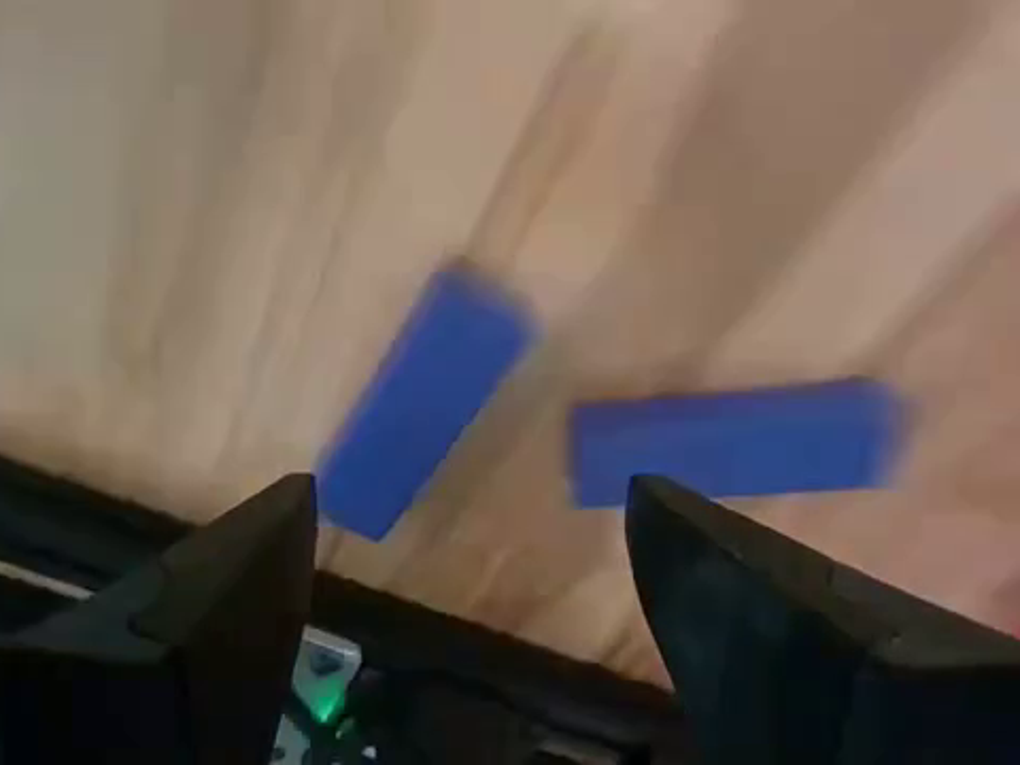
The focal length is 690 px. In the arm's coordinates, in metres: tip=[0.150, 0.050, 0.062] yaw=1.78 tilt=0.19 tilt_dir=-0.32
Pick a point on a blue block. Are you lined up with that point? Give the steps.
Blue block: at (462, 343)
Where the gripper would land: (485, 339)
Error right in the image ≈ -0.005 m
Error up in the image ≈ -0.001 m
Image right, in the arm's axes = (cos(yaw), sin(yaw)) = (cos(1.78), sin(1.78)) = (-0.208, 0.978)
Image up, in the arm's axes = (-sin(yaw), cos(yaw)) = (-0.978, -0.208)
Move = error right × image right + error up × image up = -0.005 × (-0.208, 0.978) + (-0.001) × (-0.978, -0.208) = (0.002, -0.005) m
Goal = tip + move = (0.150, 0.050) + (0.002, -0.005) = (0.152, 0.045) m
Distance to move = √(0.002² + (-0.005)²) = 0.005 m
Lined up (within 0.02 m)? 0.005 < 0.02, so yes
